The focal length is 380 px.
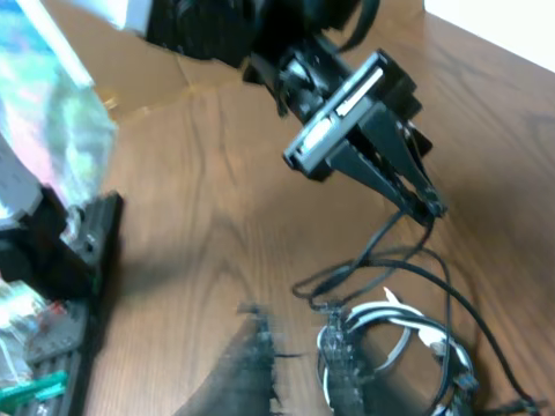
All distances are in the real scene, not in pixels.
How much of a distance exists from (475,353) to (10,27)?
1019 millimetres

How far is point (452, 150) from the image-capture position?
20.25 inches

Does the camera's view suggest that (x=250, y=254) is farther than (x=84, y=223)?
No

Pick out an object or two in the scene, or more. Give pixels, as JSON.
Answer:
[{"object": "black cable", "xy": [368, 250]}]

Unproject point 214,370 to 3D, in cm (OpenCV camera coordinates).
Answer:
(-6.4, 16.6, 38.5)

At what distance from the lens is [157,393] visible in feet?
1.265

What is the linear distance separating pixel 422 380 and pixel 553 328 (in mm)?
123

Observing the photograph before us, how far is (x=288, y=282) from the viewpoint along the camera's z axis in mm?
437

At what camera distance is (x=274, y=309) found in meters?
0.416

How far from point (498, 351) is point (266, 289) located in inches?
9.44

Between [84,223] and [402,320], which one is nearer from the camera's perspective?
[402,320]

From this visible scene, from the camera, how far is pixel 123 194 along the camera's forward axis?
684 mm

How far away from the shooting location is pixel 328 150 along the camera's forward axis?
0.830 feet

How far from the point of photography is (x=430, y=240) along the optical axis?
1.375 feet

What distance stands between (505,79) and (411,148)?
1.579ft

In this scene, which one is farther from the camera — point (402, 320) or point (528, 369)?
point (402, 320)

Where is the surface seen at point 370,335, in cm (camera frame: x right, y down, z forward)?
(9.0, 12.4, 36.1)

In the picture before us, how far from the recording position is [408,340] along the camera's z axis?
346 mm
